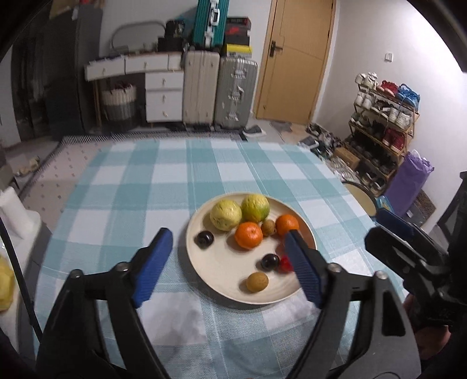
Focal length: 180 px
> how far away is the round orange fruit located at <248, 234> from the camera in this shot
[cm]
25.8 cm
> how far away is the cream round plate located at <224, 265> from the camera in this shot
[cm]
24.4 cm
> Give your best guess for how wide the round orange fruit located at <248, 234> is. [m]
0.041 m
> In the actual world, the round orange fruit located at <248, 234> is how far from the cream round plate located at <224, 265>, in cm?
5.8 cm
